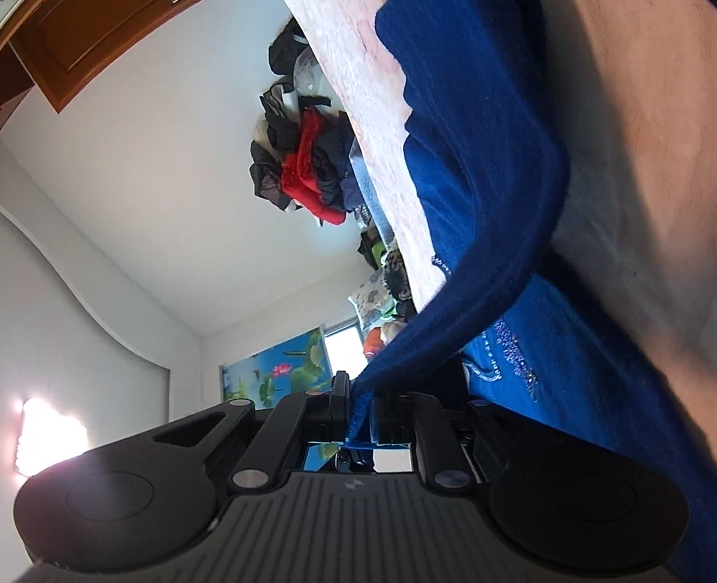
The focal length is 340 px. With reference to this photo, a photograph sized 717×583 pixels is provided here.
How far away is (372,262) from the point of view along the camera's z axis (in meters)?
2.929

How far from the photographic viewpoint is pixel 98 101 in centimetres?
151.4

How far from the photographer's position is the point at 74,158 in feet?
5.580

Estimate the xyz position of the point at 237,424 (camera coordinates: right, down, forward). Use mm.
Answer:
(-30, 33, 78)

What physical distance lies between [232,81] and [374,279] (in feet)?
5.762

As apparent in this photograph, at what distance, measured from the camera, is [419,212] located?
0.405 m

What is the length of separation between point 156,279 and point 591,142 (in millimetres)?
3241

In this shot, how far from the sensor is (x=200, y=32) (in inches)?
57.99

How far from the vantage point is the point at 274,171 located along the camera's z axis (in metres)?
1.824

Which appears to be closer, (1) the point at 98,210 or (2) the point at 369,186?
(2) the point at 369,186

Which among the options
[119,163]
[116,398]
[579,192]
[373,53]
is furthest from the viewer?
[116,398]

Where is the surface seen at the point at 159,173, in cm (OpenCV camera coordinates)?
(-141.6, -85.2, 205.5)

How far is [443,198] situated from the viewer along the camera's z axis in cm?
25.0

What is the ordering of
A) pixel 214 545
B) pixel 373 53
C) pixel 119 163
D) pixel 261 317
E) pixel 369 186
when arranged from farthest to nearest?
pixel 261 317, pixel 119 163, pixel 369 186, pixel 373 53, pixel 214 545

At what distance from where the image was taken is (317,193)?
1810mm

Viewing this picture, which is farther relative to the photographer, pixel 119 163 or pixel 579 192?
pixel 119 163

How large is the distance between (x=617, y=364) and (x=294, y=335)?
119.65 inches

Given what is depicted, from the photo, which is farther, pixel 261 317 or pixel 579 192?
pixel 261 317

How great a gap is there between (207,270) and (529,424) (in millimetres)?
3074

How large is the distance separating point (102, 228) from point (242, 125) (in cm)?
143.5

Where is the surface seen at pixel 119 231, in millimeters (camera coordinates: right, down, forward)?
(-1926, -496, 2263)

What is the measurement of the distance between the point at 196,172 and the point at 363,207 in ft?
4.241

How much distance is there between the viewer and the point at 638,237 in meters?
0.075
